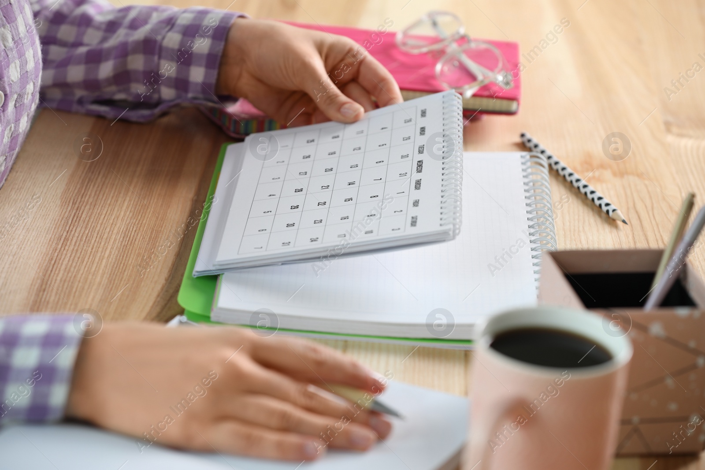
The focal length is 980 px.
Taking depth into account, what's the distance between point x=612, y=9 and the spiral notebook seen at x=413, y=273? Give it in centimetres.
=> approx. 40.1 centimeters
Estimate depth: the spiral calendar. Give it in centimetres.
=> approx. 55.6 centimeters
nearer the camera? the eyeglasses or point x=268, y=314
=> point x=268, y=314
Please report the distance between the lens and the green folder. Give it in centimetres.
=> approx. 53.1 centimeters
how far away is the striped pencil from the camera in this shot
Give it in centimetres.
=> approx. 60.9 centimeters
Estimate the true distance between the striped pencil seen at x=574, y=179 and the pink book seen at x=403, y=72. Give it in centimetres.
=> approx. 15.3 centimeters
